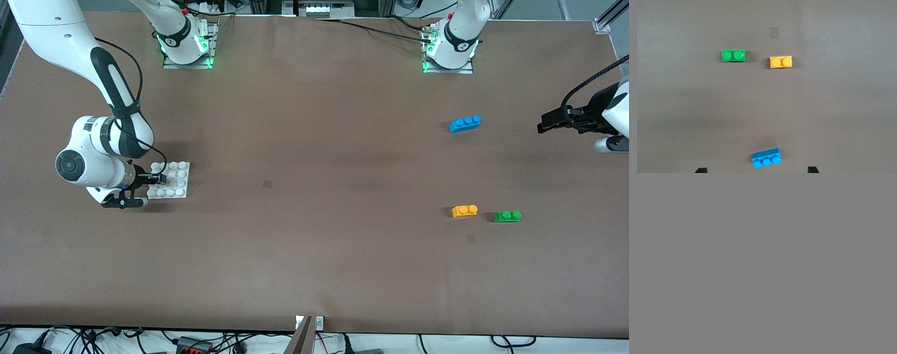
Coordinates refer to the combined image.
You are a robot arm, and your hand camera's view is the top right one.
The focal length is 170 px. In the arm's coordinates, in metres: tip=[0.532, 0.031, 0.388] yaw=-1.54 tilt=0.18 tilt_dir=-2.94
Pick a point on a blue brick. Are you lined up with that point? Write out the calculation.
Blue brick: at (766, 158)
Spot straight below the gripper: (762, 93)
Gap right in the picture ≈ 0.009 m
Gap up in the picture ≈ -0.210 m
Picture right, in the arm's axes = (cos(yaw), sin(yaw)) = (cos(-1.54), sin(-1.54)) = (0.031, -1.000)
Picture up, in the arm's axes = (-sin(yaw), cos(yaw)) = (1.000, 0.031)
Move = gap right × picture right + gap up × picture up = 0.009 × (0.031, -1.000) + (-0.210) × (1.000, 0.031) = (-0.210, -0.016) m
New position = tip + move = (0.532, 0.031) + (-0.210, -0.016) = (0.322, 0.015) m
Length of the move = √((-0.210)² + (-0.016)²) = 0.211 m
Lined up (within 0.02 m)? 0.211 ≥ 0.02, so no
